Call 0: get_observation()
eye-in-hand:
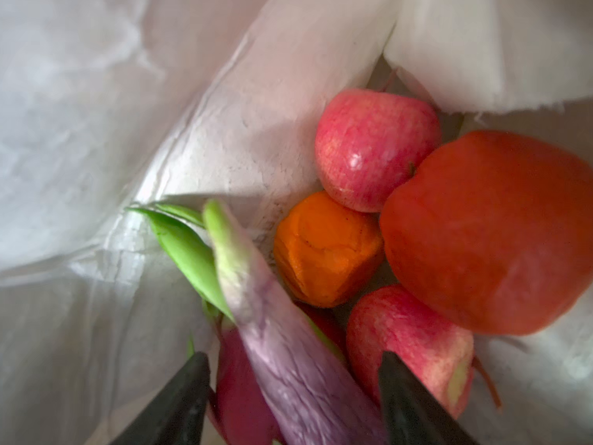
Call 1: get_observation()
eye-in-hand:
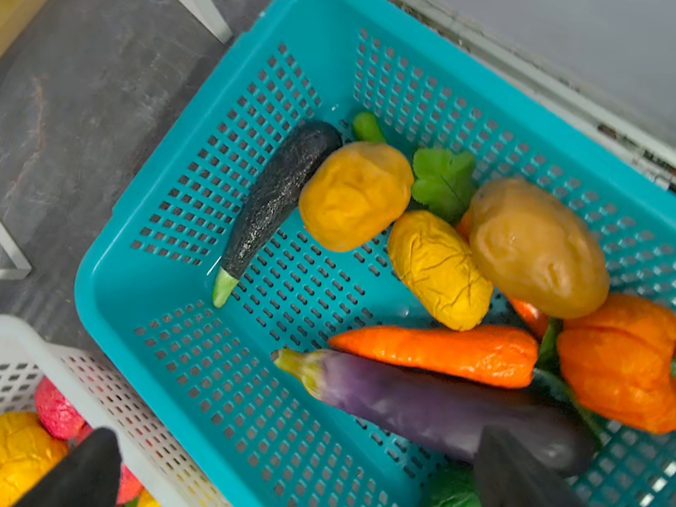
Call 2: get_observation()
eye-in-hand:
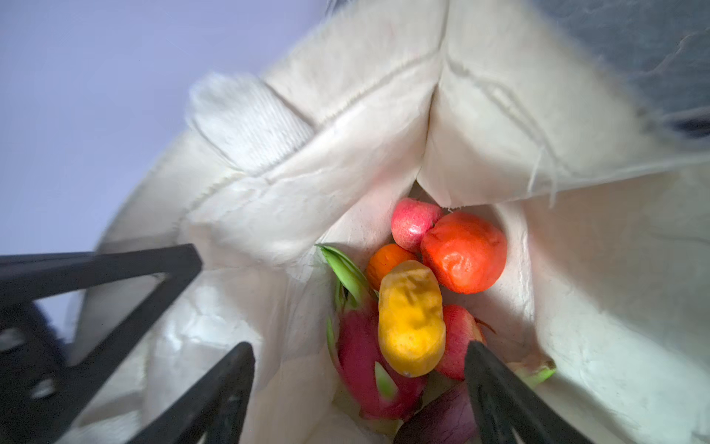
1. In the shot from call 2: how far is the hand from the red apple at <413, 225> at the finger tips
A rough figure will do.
The distance separating the red apple at <413, 225> from the fingertips is 7 inches.
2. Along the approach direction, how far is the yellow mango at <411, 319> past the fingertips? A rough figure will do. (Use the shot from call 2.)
The approach-axis offset between the TCP and the yellow mango at <411, 319> is 3 inches.
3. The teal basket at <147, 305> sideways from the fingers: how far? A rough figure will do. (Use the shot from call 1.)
The lateral shift required before the jaws line up with the teal basket at <147, 305> is 4 inches left.
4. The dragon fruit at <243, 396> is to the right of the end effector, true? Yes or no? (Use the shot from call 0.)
no
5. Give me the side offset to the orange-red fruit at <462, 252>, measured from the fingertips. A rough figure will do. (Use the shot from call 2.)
The off-center distance of the orange-red fruit at <462, 252> from the gripper centerline is 4 inches right.
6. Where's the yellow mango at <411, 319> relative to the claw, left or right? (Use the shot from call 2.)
Aligning the TCP with the yellow mango at <411, 319> requires a shift to the right.
